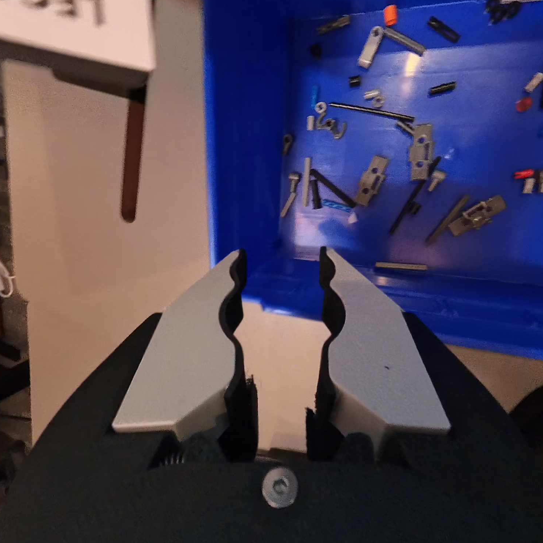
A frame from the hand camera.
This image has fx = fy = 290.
The surface at <127, 70> is how far from the camera, in cm? Roughly is fine.
10
What depth does the camera see the surface at <385, 144> at, in cm? Roughly is fine.
23
Find the distance between the surface at <184, 404> and the camera. Measure in cm. Roughly is fine.
7
What depth would a depth sensor at the camera report for the surface at <110, 385>, in cm? Roughly is fine.
7
Checking: how far is the surface at <486, 60> from the surface at <110, 385>, in cm? Roughly is fine.
28
Compute the depth of the surface at <486, 60> in camera coordinates. Measure in cm. Roughly is fine.
20
For this image, determine the depth of the surface at <145, 384>. Measure in cm. Roughly is fine.
7
Give me the depth of the surface at <515, 79>. Measure in cm. Roughly is fine.
19
